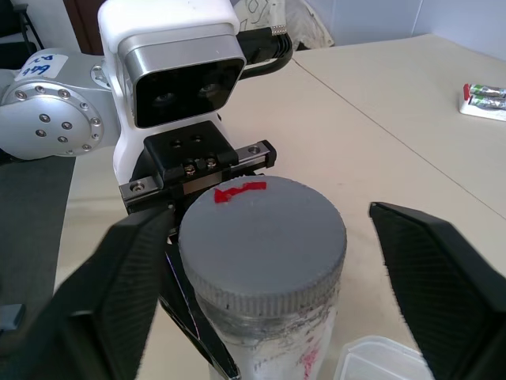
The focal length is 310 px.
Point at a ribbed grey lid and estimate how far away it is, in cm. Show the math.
Location: (262, 252)
Opposite edges: (179, 246), (345, 246)
Span in the image = 345 − 179 = 166 px
Real span ≈ 4.6 cm
Depth = focal length × real span / span in the image = 310 × 4.6 / 166 = 8.6 cm
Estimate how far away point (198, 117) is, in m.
0.151
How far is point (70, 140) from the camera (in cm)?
19.7
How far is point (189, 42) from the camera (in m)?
0.102
